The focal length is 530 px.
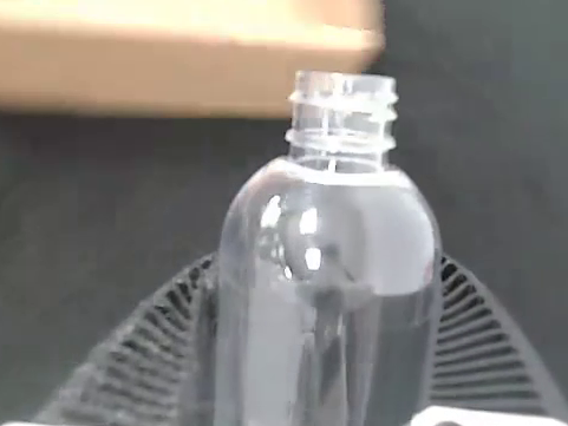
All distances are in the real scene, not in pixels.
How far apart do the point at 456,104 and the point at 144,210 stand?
162 mm

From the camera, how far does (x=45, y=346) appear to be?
0.624 ft

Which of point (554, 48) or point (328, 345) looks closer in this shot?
point (328, 345)

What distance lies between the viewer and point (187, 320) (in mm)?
101

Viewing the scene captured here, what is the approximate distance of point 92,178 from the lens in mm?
211

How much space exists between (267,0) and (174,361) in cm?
20.8

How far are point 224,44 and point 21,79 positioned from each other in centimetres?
7.4

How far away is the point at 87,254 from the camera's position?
203 mm

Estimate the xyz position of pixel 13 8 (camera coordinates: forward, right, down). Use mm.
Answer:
(165, -83, -63)

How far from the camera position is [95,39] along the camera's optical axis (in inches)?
7.03

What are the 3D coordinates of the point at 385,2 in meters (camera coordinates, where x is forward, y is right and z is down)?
(0.279, 0.054, -0.111)

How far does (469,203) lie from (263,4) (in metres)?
0.137

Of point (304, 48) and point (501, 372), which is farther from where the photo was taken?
point (304, 48)

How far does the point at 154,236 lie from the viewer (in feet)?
0.691

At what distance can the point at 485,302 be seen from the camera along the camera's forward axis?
10.2 cm

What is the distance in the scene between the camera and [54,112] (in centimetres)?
21.6

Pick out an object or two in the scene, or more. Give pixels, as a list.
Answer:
- uncapped bottle [335, 217]
